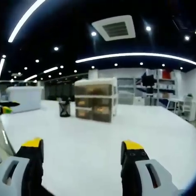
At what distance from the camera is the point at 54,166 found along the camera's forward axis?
0.134 m

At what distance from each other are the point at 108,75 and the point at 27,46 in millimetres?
4821

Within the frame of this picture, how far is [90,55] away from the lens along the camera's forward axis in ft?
12.634

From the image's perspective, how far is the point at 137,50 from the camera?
10.171 feet

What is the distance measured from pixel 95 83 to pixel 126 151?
39.7cm

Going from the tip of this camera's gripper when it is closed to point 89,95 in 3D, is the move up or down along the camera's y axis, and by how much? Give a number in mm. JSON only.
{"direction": "up", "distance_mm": 72}

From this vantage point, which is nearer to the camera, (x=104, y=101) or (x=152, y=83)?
(x=104, y=101)

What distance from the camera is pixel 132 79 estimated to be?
490.5cm

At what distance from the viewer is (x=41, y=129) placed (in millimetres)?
316

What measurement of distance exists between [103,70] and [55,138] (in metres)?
5.683

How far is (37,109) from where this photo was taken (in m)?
0.747

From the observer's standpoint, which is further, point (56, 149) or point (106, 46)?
point (106, 46)

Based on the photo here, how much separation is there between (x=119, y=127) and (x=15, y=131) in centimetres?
50.3

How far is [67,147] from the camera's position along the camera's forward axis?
0.219m

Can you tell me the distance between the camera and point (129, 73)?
501.4 centimetres

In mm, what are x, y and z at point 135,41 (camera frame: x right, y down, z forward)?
(1486, -2064, 2517)

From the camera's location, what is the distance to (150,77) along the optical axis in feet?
8.292

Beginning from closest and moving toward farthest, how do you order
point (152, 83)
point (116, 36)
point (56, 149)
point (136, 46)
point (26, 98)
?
point (56, 149) → point (26, 98) → point (116, 36) → point (152, 83) → point (136, 46)

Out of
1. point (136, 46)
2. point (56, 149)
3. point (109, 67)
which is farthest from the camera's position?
point (109, 67)

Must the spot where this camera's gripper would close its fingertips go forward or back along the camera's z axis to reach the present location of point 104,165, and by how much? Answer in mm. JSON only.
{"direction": "forward", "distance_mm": 33}

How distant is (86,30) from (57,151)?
114.47 inches

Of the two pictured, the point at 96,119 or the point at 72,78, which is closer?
the point at 96,119

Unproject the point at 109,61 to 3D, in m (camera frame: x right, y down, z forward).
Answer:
(0.744, -2.169, 4.770)

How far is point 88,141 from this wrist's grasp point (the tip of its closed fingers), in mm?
168

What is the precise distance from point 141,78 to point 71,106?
16.162ft

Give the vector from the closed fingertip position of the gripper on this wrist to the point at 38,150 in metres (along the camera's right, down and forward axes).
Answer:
(-0.052, -0.002, -0.062)

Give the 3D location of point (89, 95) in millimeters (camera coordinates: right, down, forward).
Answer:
(-46, -14, 472)
